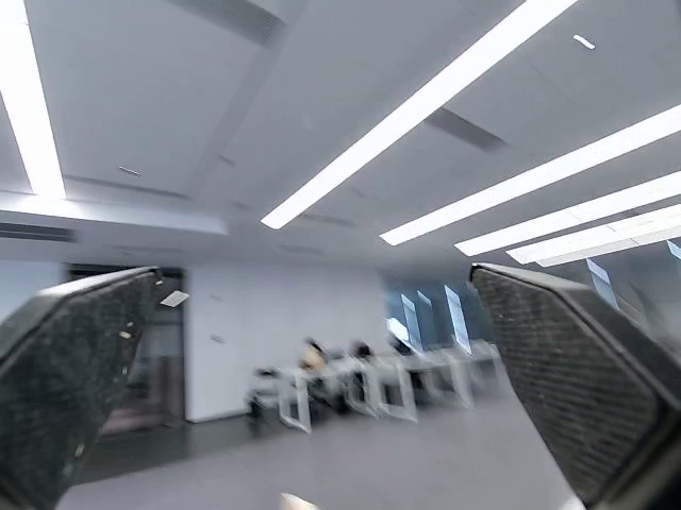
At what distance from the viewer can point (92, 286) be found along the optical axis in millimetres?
66

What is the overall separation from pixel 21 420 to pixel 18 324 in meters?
0.02

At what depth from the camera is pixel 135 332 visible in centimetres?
8.0

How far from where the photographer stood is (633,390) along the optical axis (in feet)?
0.15

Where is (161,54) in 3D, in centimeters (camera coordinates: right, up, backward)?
(-94.5, 115.0, -174.9)

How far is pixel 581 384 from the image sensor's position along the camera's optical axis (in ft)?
0.18

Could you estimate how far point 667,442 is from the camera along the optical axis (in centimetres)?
4.1

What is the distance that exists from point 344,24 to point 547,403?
2.06 metres

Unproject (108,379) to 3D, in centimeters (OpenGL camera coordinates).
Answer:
(-4.8, -2.4, -6.8)

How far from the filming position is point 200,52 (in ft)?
5.77

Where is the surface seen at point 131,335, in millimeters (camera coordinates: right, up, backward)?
(-49, -17, -78)

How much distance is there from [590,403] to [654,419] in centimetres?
1.1

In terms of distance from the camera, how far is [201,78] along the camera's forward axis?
1.91 meters

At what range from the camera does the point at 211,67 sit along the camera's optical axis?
1.85 meters

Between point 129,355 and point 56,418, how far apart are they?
0.076ft

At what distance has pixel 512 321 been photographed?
0.07 m
